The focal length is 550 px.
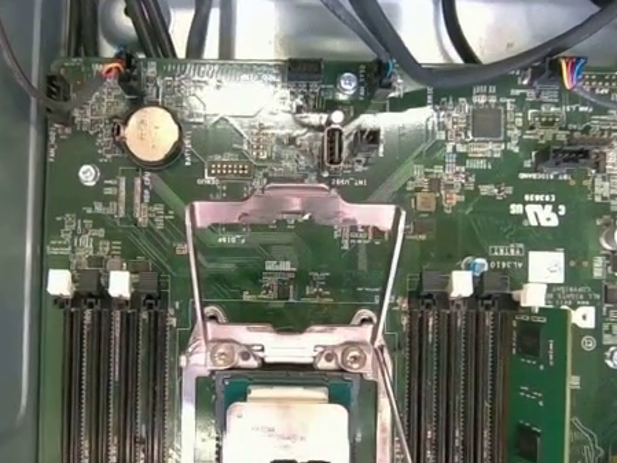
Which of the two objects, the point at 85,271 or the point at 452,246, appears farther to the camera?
the point at 452,246

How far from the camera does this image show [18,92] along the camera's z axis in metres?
0.182

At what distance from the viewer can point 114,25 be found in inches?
8.64

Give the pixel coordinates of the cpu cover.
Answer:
(296, 199)

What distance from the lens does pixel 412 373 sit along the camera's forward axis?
0.645ft

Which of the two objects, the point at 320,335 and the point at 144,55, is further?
the point at 144,55

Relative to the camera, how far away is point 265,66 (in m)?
0.206

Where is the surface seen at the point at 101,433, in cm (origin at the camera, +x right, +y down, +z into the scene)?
(-7.4, 7.2, 18.5)

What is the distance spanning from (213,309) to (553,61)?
0.148 m

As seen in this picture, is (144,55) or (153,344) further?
(144,55)

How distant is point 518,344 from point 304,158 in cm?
9.9

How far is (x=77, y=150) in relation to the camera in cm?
19.8

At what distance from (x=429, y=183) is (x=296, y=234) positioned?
0.052m

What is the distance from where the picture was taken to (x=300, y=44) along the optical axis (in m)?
0.222

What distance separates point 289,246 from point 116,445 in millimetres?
95

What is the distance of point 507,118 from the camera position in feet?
0.689

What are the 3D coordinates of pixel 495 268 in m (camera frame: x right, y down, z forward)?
(0.068, 0.014, 0.204)

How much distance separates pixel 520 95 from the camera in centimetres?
21.1
